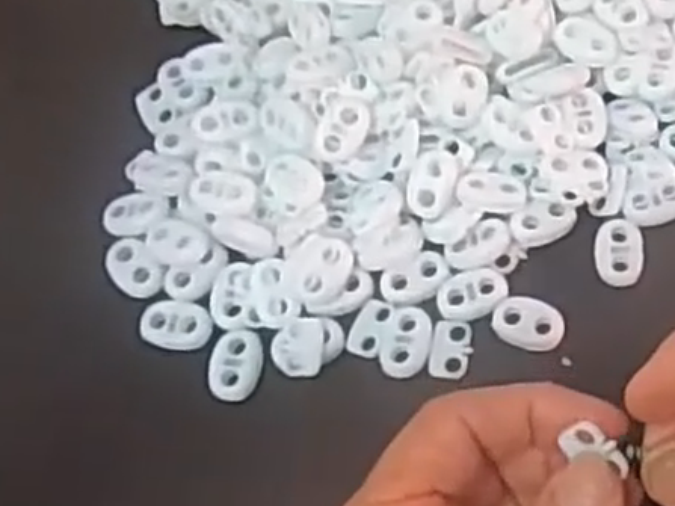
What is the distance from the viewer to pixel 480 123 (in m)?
0.337

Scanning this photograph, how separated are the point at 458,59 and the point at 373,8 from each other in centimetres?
3.9

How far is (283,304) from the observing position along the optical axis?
33.7 centimetres

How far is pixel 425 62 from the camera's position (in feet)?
1.115

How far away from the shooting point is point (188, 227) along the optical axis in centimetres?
35.4

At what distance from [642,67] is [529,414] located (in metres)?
0.140

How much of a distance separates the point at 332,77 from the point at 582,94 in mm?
83

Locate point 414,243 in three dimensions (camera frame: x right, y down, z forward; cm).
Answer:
(2.5, -0.3, 33.3)

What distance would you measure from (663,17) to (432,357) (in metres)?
0.140

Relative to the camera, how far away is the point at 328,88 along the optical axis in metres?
0.347

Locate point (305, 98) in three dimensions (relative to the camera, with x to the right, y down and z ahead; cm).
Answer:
(-0.9, -5.2, 35.5)

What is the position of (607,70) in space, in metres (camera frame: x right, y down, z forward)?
(0.090, -0.061, 0.334)

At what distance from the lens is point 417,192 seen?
332 millimetres

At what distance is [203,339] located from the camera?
34.5 cm

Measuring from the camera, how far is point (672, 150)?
0.326 meters

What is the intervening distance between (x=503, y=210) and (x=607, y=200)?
34mm

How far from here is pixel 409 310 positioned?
0.329 m
